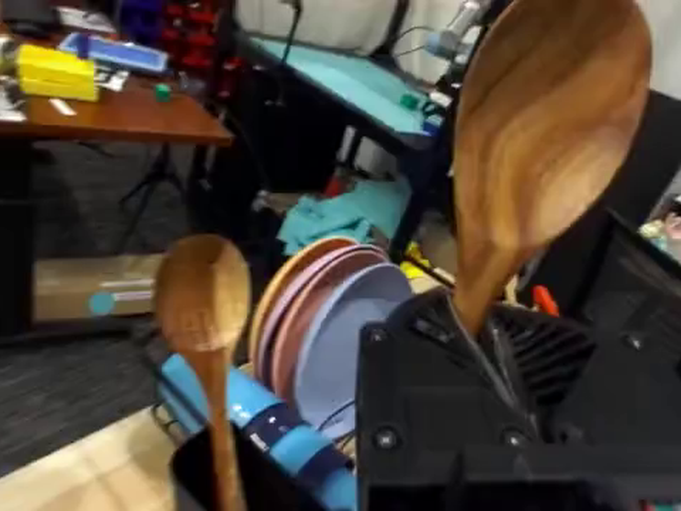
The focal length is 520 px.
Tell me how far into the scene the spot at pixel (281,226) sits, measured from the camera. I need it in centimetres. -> 217.1 cm.
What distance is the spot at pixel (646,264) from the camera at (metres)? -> 1.329 m.
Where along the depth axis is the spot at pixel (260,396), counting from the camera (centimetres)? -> 41.8 cm.
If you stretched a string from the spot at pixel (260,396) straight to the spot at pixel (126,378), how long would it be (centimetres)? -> 131.3 cm.
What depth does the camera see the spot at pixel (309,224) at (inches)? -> 82.2 in.
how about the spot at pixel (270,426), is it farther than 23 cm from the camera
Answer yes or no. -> Yes.
